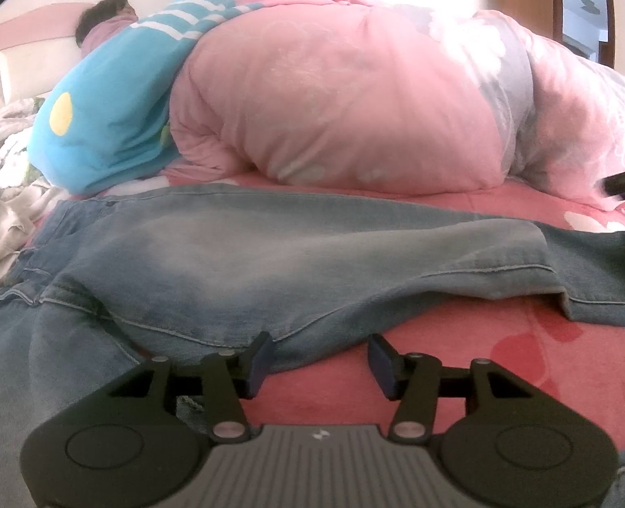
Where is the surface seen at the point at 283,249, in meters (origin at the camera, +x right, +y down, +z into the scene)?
(-0.020, -0.003, 0.211)

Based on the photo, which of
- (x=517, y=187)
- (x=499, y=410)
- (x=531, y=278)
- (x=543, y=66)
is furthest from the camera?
(x=517, y=187)

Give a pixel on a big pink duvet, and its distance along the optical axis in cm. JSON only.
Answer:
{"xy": [358, 111], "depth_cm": 26.0}

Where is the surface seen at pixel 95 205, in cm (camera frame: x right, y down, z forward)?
(-24.9, -5.8, 28.4)

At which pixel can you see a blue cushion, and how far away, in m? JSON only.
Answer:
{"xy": [104, 132], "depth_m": 0.271}

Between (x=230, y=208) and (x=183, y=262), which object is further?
(x=230, y=208)

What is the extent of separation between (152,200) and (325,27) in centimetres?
25.4

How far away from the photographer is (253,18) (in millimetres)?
237

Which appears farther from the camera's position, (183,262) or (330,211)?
(330,211)

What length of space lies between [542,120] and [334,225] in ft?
1.077

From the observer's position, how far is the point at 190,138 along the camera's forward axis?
12.74 inches

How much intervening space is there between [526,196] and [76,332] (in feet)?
1.605

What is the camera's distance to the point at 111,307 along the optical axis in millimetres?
145

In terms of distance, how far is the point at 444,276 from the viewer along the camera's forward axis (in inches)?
6.20

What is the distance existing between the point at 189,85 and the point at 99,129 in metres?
0.120

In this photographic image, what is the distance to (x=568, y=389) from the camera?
121 mm

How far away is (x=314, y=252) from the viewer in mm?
200

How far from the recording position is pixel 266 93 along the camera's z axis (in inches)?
10.09

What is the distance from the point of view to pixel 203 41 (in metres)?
0.237
